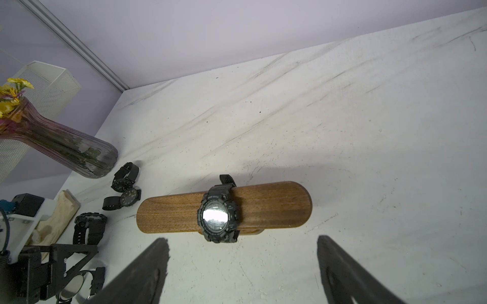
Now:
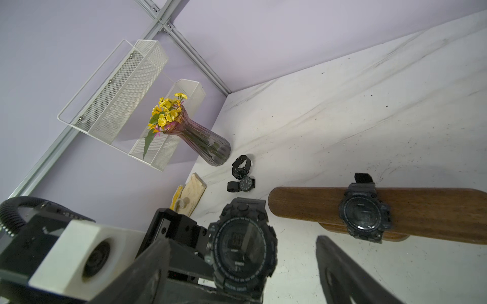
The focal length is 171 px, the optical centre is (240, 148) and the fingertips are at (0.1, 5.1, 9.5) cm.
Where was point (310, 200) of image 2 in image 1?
[178, 208]
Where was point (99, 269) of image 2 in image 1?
out of view
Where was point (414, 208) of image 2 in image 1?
[256, 204]
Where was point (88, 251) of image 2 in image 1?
out of view
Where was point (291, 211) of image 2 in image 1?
[158, 225]
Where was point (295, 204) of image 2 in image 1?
[163, 215]
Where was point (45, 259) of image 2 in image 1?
out of view
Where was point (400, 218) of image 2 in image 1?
[246, 215]
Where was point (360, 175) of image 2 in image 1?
[224, 176]
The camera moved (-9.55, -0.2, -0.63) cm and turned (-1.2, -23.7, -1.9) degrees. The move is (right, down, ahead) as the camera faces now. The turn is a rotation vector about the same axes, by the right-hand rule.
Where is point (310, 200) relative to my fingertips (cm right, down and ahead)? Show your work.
Match in image 1: (178, 208)
Lens distortion: small
With the camera's turn undone = (178, 208) rotated by (1.2, 23.7, 1.9) degrees = (250, 200)
Disparity in x = 250 - 310 = -60 px
Pixels from centre = 250 - 240 = 10 px
Depth = (focal length × move right - pixels from centre × move ahead) / disparity = (171 × (-9.55) - 10 × (-0.63)) / (-60) = (-1633.05 - (-6.3)) / (-60) = -1626.75 / (-60) = 27.1 cm
Right of the camera ≈ 11.1 cm
Down from the camera ≈ 7.6 cm
Offset = (right, down, depth) - fingertips = (11.1, 7.6, 27.1) - (0.1, 5.1, 9.5) = (11.0, 2.5, 17.6) cm
Between the fingers? no
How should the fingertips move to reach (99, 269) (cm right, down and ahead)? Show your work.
Match in image 1: out of view, so can't triangulate
Depth ≈ 10.5 cm
Right of the camera ≈ -8.7 cm
Down from the camera ≈ 6.9 cm
Offset = (right, down, depth) - fingertips = (-8.7, 6.9, 10.5) - (0.1, 5.1, 9.5) = (-8.8, 1.8, 1.0) cm
Between the fingers? no
